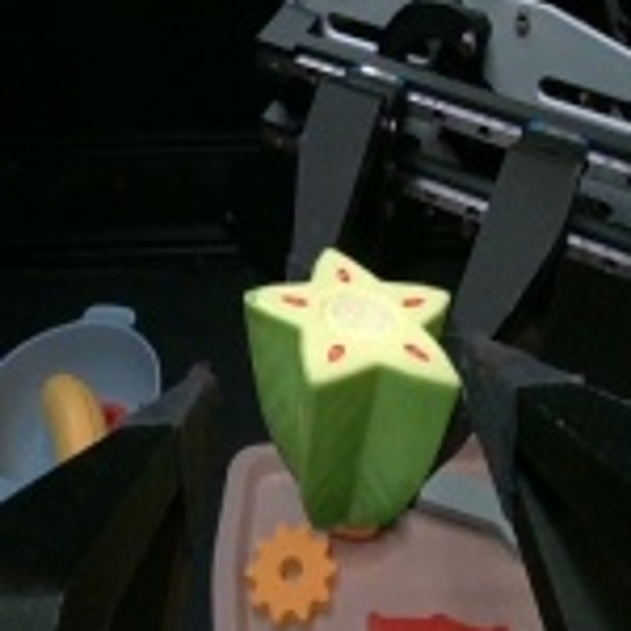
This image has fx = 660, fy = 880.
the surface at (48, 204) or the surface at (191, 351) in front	The surface at (191, 351)
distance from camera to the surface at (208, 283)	596 millimeters
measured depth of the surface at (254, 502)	436 millimeters
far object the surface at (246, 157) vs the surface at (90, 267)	The surface at (246, 157)
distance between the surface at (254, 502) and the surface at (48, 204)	386 millimeters
